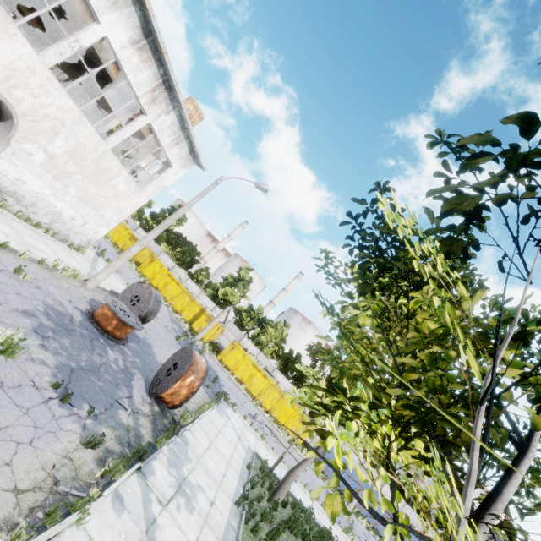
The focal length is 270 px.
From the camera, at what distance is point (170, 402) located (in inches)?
370

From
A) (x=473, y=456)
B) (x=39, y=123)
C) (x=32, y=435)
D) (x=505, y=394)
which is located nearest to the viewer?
(x=473, y=456)

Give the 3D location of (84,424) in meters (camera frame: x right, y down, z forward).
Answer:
(-4.11, 3.42, 5.99)

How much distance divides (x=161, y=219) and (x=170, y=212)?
317cm

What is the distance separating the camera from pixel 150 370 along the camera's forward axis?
37.4 ft

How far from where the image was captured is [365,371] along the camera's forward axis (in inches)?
155

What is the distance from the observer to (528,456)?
10.5ft

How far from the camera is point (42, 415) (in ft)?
17.3

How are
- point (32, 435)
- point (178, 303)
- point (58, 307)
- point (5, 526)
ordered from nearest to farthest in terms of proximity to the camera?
1. point (5, 526)
2. point (32, 435)
3. point (58, 307)
4. point (178, 303)

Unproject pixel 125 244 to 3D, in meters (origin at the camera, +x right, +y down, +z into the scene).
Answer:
(-17.45, -3.10, 32.56)

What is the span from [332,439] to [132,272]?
29619 millimetres

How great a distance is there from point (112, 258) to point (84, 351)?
63.9 feet

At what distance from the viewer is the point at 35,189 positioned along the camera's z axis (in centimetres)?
1273

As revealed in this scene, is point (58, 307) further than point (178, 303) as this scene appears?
No

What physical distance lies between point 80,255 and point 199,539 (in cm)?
1600

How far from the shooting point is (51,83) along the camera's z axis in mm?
10492

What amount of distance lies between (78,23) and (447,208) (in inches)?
1059

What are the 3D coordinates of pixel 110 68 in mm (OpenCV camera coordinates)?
(-8365, -10572, 14125)

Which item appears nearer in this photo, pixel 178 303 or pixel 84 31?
pixel 84 31

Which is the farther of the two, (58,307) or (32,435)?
(58,307)

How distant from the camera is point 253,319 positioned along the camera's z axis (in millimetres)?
43438

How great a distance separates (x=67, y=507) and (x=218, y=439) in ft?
26.6

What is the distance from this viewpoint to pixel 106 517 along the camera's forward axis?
4703 mm
